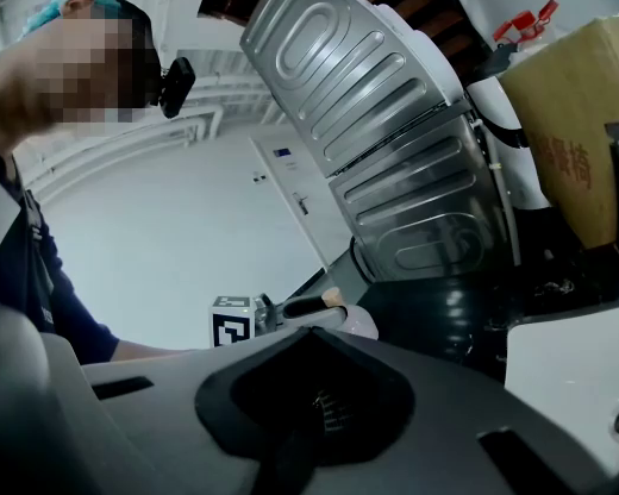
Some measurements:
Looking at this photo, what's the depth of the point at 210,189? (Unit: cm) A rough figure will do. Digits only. 174
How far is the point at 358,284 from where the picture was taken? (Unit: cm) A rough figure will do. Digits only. 184
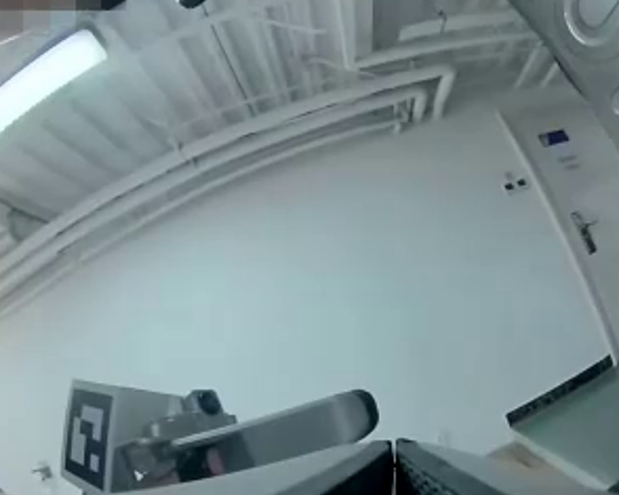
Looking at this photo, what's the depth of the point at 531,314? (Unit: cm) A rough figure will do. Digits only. 169
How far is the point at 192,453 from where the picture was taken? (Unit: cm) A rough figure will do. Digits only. 14
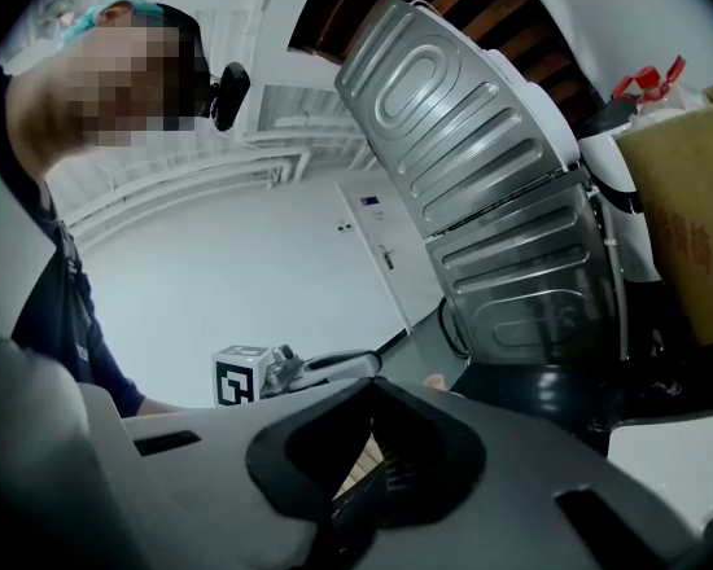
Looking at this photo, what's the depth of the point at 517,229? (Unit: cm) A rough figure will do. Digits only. 40
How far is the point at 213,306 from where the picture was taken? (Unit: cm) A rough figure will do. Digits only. 150
